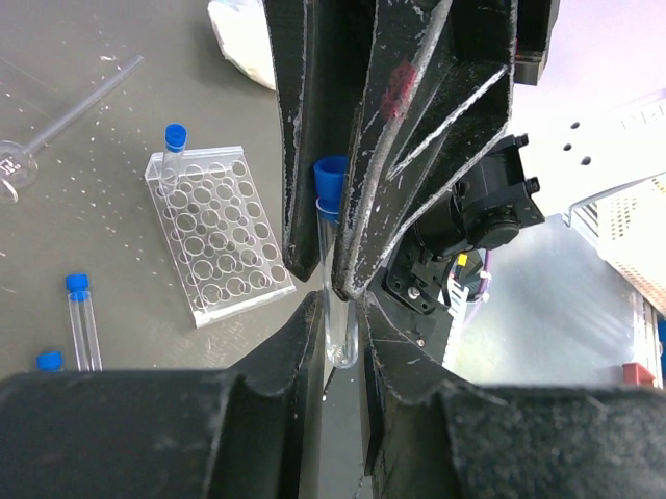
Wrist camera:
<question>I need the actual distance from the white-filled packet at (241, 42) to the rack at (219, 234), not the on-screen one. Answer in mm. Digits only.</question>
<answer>190</answer>
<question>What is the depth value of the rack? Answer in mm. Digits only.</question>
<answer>343</answer>
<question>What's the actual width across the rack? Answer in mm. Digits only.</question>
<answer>91</answer>
